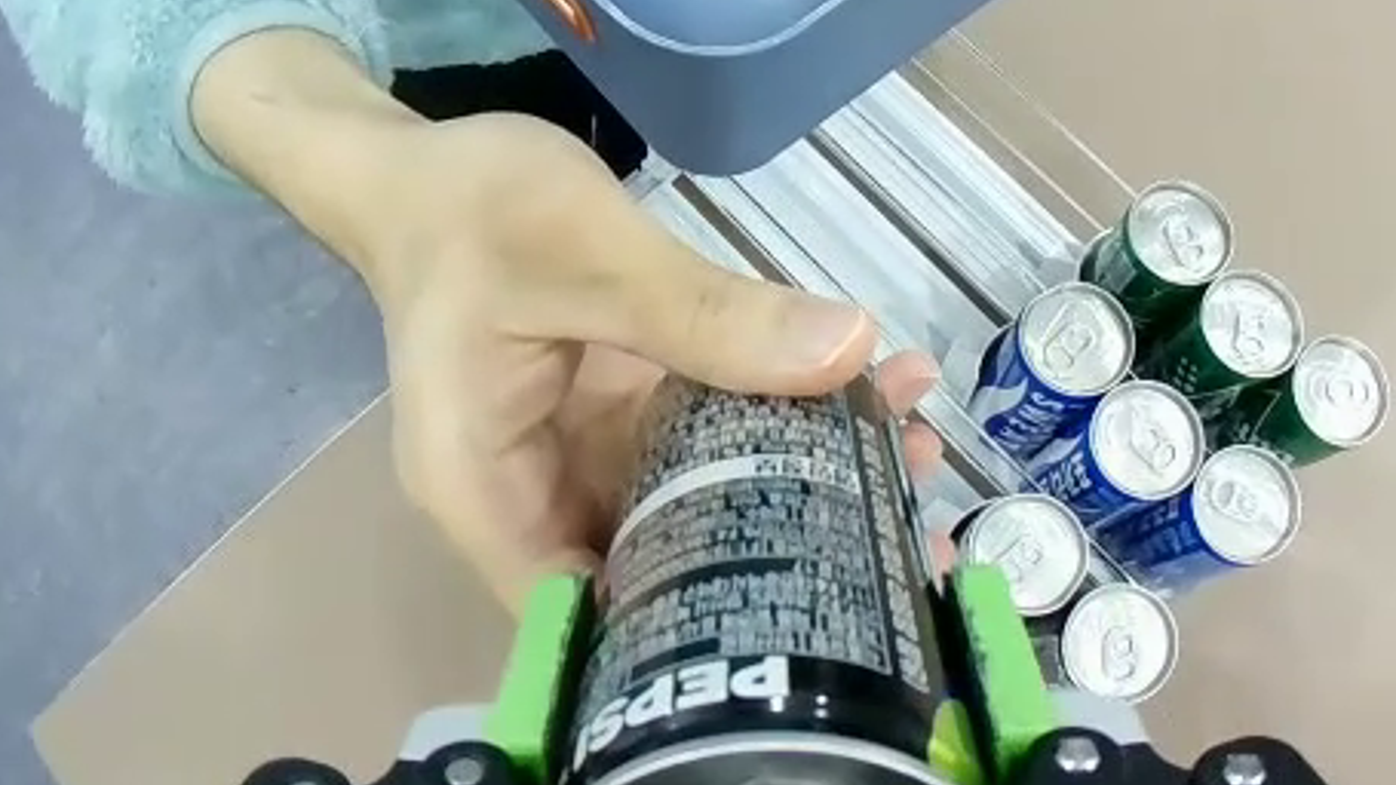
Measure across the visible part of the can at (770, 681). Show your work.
Physical size ≈ 4.1 cm
Opposite edges: (575, 688), (946, 676)
Size in the image = sqrt((946 - 575)^2 + (688 - 676)^2) = 371 px
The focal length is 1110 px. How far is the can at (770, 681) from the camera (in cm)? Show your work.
Depth = focal length * physical size / size in the image = 1110 * 4.1 / 371 = 12.3 cm
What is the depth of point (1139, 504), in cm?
44.4
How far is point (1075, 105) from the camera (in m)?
0.661
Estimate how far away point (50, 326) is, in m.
1.492
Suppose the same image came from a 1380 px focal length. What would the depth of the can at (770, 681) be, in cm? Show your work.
Depth = focal length * physical size / size in the image = 1380 * 4.1 / 371 = 15.3 cm
